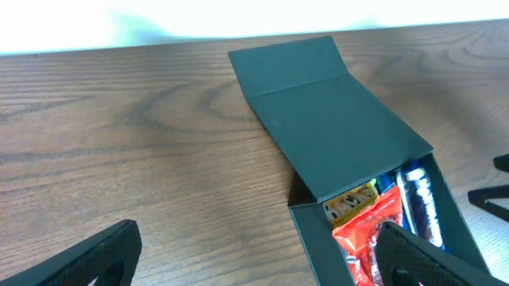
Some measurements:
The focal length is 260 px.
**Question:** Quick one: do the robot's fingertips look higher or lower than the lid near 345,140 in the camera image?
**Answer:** lower

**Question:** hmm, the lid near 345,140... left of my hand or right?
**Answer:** right

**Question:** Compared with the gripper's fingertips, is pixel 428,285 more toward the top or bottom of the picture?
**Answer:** bottom

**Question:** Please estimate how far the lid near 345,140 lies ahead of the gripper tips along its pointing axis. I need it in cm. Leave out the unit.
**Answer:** 23.7

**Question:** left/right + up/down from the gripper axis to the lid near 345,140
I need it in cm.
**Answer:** right: 11.7, down: 7.4

